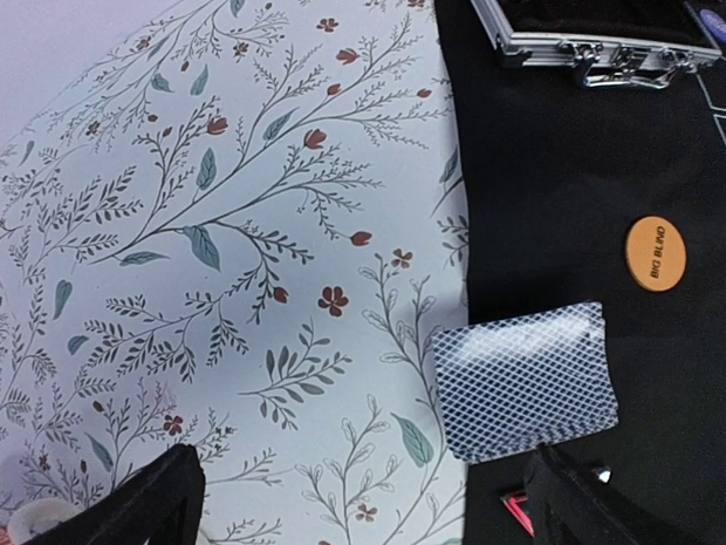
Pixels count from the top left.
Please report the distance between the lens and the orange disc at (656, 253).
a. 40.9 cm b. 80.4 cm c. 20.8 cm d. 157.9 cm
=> c
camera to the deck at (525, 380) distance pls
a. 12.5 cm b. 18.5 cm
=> b
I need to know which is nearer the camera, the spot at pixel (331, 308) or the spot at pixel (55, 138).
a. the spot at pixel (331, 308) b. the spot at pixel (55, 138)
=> a
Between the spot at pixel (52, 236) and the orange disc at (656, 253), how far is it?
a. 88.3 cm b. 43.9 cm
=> b
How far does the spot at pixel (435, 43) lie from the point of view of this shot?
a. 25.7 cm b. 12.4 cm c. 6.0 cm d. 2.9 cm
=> a
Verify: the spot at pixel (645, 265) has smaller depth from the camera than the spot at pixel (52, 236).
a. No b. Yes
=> b
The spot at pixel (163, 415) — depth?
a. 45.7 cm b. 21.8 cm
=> b
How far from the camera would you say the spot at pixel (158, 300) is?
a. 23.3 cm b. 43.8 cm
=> a
